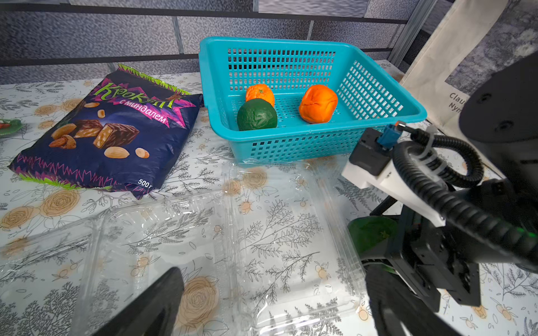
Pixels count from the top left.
### Are the gripper and the teal basket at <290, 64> aligned to within 1.8 in? Answer yes or no.
no

### My fingers vs the orange fruit at <320, 99>: how far apart, left to right?
3.6 in to the right

### Across and up/down, how far is the dark green fruit at <256, 114> from where the TCP is pointing?
0.9 in to the left; 0.8 in up

### Is the orange fruit at <320, 99> higher or lower than the gripper's aim point in the wrist camera, and by what distance?
1.3 in up

